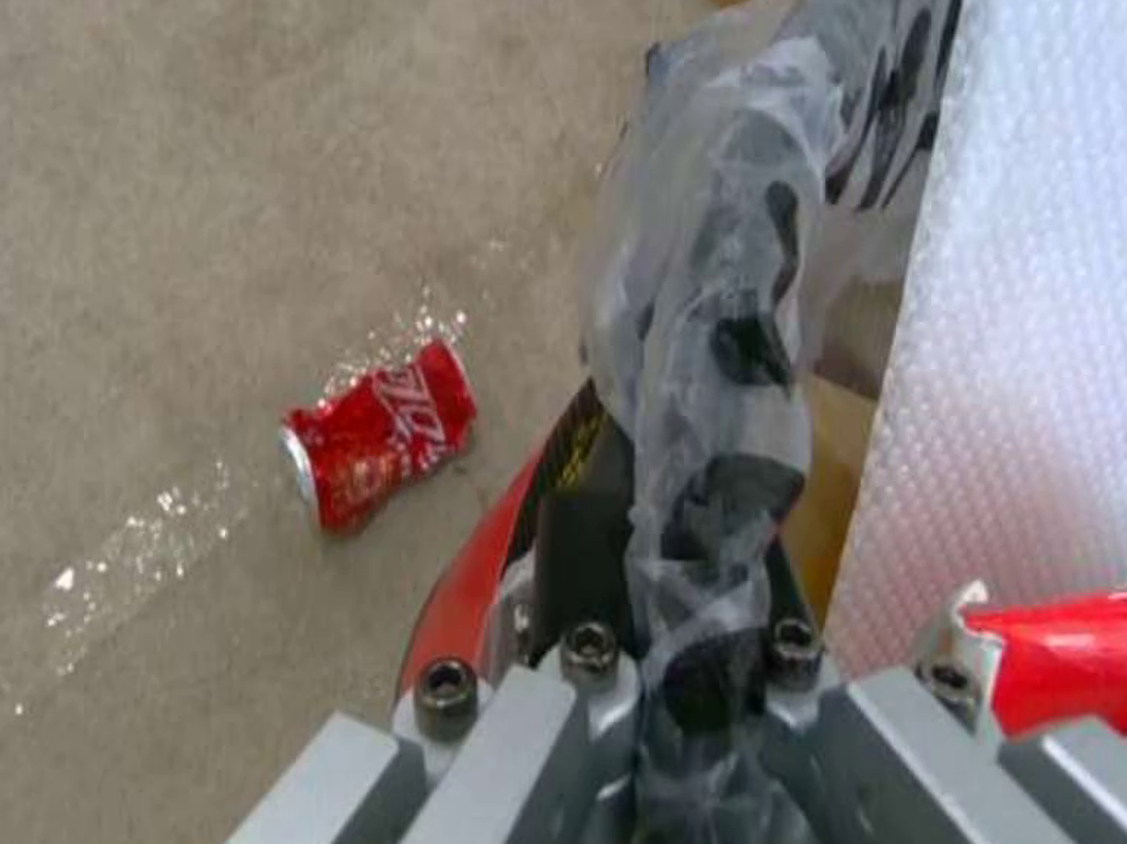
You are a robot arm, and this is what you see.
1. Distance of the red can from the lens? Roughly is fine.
47 centimeters.
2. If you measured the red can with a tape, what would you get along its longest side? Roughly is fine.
12 centimeters.
